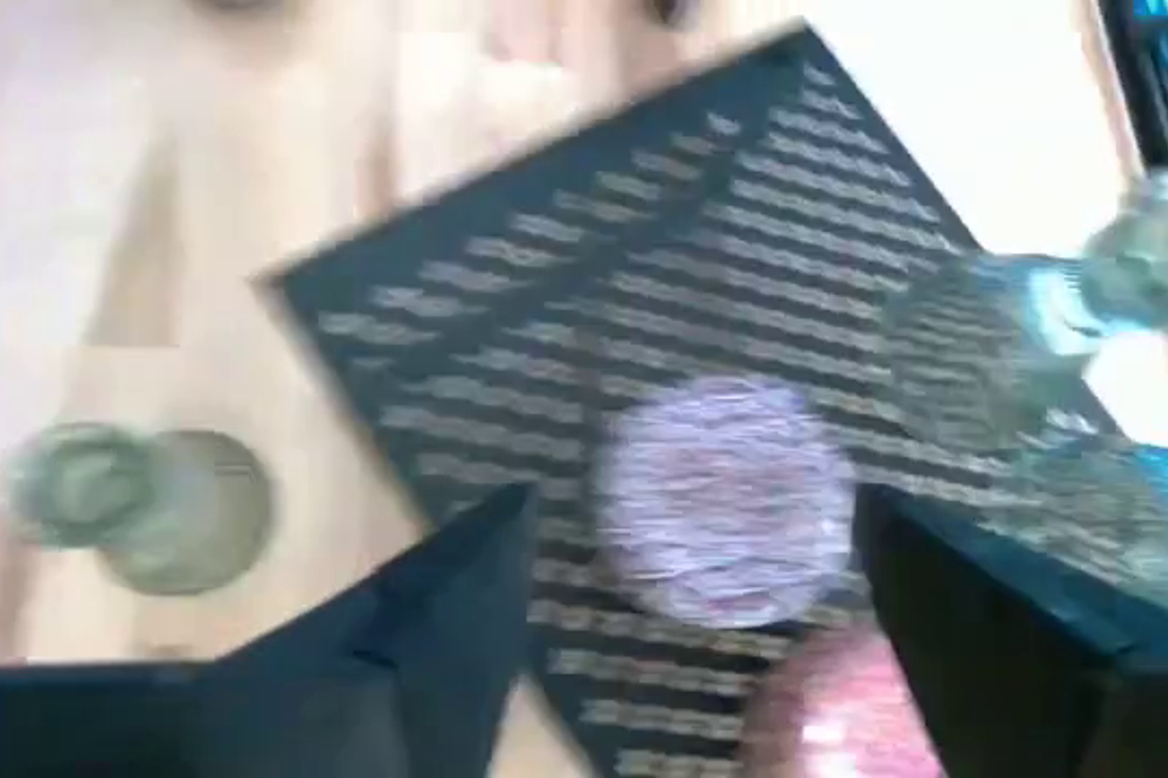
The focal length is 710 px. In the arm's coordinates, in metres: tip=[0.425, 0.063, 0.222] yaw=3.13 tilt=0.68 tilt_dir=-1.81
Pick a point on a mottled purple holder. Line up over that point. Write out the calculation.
Mottled purple holder: at (722, 486)
Where the gripper would land: (648, 544)
Error right in the picture ≈ 0.018 m
Error up in the picture ≈ 0.014 m
Picture right, in the arm's axes = (cos(yaw), sin(yaw)) = (cos(3.13), sin(3.13)) = (-1.000, 0.012)
Picture up, in the arm's axes = (-sin(yaw), cos(yaw)) = (-0.012, -1.000)
Move = error right × picture right + error up × picture up = 0.018 × (-1.000, 0.012) + 0.014 × (-0.012, -1.000) = (-0.018, -0.014) m
New position = tip + move = (0.425, 0.063) + (-0.018, -0.014) = (0.407, 0.049) m
Distance to move = √((-0.018)² + (-0.014)²) = 0.023 m
Lined up before the move (within 0.02 m)? 0.023 ≥ 0.02, so no
